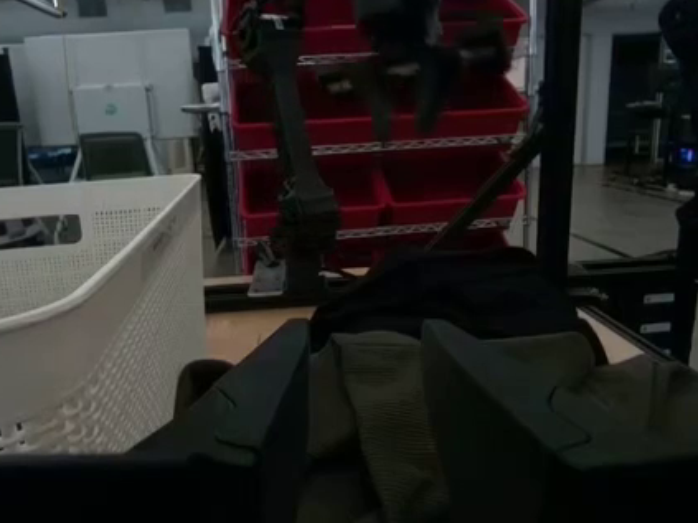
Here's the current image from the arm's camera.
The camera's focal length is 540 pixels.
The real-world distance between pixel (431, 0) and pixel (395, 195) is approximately 1.78 metres.
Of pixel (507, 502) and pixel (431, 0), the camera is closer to pixel (507, 502).
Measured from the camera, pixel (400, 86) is 0.54 metres away.
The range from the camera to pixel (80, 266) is 0.45 metres.
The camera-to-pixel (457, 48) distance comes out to 0.48 metres.
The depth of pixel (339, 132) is 2.07 metres.
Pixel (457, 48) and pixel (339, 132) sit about 1.62 metres from each other.
